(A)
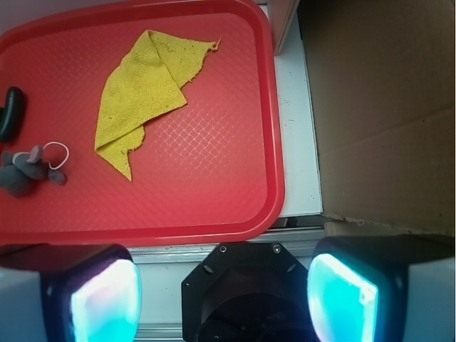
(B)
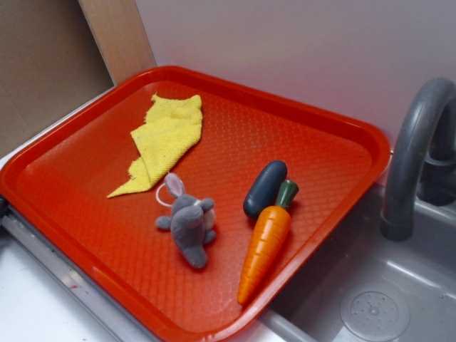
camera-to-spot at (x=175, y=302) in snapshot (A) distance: 0.296 m
